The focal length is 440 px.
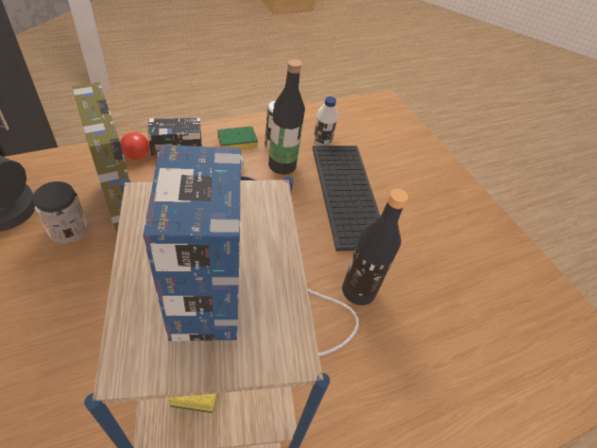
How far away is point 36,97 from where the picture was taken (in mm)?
1834

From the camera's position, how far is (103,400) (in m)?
0.378

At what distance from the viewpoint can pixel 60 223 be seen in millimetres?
904

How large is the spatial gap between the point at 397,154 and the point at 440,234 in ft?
0.972

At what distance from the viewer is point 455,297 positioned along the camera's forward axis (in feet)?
3.247

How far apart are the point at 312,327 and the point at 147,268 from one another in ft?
0.596

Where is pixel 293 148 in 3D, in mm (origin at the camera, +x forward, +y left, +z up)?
(1114, 13, 188)

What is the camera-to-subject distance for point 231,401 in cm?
58.4

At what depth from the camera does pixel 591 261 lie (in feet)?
6.911

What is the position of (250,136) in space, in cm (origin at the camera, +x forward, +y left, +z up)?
(122.0, 13.1, 24.0)

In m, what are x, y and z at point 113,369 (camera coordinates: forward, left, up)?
(0.394, 0.165, -0.129)

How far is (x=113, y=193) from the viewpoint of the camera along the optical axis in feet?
2.856

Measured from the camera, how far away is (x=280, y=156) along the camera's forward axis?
1.127 metres

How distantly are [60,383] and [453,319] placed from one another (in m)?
0.772

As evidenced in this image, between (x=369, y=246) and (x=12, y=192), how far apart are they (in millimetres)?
750

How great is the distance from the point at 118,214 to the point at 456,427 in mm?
773

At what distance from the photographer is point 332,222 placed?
1068 mm
